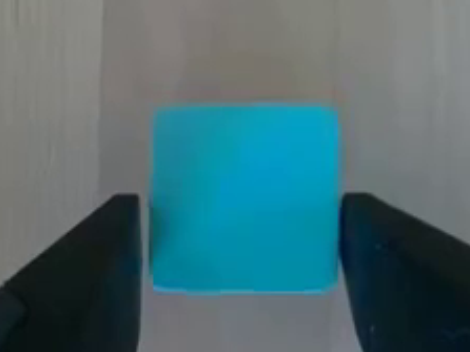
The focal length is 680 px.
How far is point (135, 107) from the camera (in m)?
0.14
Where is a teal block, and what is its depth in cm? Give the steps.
Pixel: (246, 200)
Edge pixels: (245, 105), (245, 294)
Span in pixels = 294 - 105 = 189 px
True span ≈ 3.0 cm
Depth = focal length * true span / span in pixels = 680 * 3.0 / 189 = 10.8 cm
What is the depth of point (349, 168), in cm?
13.6
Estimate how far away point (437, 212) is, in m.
0.14
